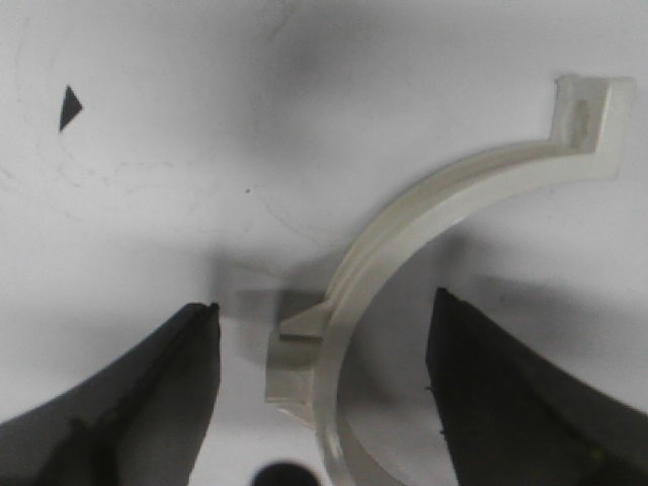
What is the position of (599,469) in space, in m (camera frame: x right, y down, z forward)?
(0.034, 0.031, 0.061)

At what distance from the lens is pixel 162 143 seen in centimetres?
12.3

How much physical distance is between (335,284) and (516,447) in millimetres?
60

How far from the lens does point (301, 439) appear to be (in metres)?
0.147

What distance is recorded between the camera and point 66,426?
67mm

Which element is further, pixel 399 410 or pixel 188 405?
pixel 399 410

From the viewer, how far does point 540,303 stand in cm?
13.8

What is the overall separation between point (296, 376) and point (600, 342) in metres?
0.087

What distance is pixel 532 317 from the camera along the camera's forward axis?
0.457 ft

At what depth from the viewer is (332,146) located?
12.5 centimetres

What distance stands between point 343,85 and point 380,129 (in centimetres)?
1.4

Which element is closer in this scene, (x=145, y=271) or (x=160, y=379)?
(x=160, y=379)

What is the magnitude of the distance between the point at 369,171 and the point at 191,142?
0.147 ft

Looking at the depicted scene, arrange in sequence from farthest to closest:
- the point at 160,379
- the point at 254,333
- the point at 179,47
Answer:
the point at 254,333 > the point at 179,47 > the point at 160,379

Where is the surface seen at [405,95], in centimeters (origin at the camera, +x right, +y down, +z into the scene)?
(2.0, -3.1, 12.2)

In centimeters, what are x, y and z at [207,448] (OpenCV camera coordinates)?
(-3.5, 6.7, 14.7)

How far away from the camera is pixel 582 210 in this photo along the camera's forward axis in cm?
13.2

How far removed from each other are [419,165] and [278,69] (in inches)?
1.66

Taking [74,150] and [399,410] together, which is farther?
[399,410]

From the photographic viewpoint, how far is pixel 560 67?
122mm

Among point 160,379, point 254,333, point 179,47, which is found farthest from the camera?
point 254,333

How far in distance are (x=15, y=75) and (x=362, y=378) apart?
118mm

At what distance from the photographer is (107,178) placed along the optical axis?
0.409 ft
